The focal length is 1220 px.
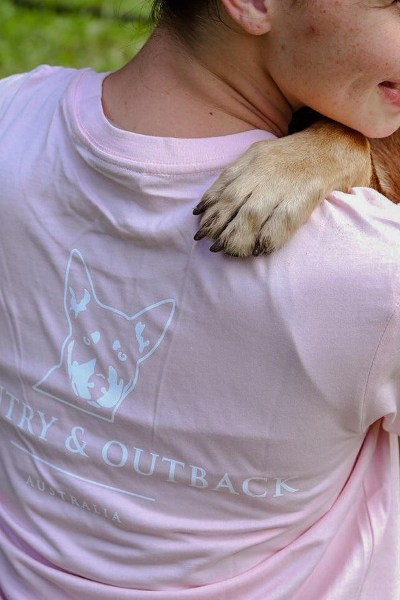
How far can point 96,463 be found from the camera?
1.47 meters

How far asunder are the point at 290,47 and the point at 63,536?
64 centimetres

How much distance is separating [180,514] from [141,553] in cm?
7

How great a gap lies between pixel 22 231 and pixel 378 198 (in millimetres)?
428

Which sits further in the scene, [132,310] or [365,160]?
[365,160]

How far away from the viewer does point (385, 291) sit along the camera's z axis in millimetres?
1301

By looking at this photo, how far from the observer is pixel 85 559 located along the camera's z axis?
150cm

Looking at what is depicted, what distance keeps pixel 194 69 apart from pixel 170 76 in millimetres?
30

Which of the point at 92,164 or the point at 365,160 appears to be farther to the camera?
the point at 365,160

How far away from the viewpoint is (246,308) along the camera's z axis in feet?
4.38

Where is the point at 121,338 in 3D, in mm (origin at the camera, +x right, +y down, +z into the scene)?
(-88, 42, 1413)

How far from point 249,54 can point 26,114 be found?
320 mm

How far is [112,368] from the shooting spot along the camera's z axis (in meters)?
1.43

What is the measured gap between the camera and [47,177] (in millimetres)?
1467

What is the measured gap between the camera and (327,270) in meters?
1.32

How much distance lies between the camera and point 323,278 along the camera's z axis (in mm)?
1317

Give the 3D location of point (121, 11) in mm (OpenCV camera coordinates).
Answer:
(-404, -1455, 6078)

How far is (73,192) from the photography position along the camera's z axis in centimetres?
144

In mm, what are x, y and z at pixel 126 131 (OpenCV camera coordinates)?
(-85, -193, 1403)

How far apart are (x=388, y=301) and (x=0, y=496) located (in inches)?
24.5
